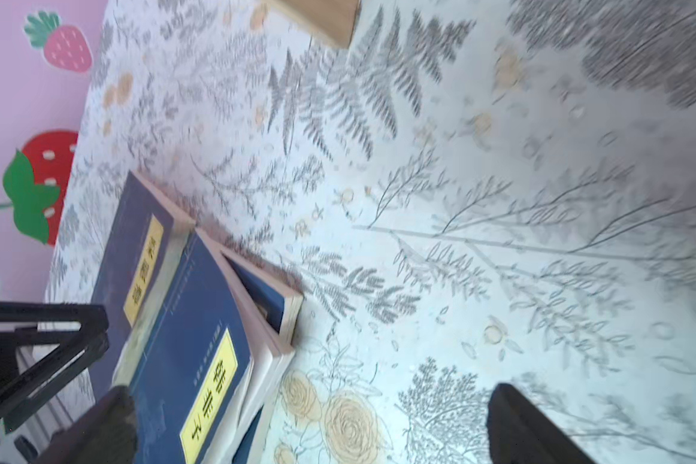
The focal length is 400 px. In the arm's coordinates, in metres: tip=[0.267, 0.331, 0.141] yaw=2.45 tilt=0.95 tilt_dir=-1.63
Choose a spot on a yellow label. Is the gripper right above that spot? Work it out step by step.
Yellow label: pixel (212, 390)
Spot straight below the gripper: (488, 353)
Offset right in the picture ≈ -0.171 m
Offset up in the picture ≈ -0.033 m
Picture right, in the arm's axes = (cos(yaw), sin(yaw)) = (cos(2.45), sin(2.45)) = (-0.770, 0.638)
Picture up, in the arm's axes = (-sin(yaw), cos(yaw)) = (-0.638, -0.770)
Move = offset right × picture right + offset up × picture up = -0.171 × (-0.770, 0.638) + (-0.033) × (-0.638, -0.770) = (0.153, -0.084) m
Goal = tip + move = (0.267, 0.331) + (0.153, -0.084) = (0.420, 0.247) m
Distance to move = √(0.153² + (-0.084)²) = 0.175 m
Lined up (within 0.02 m)? 0.175 ≥ 0.02, so no
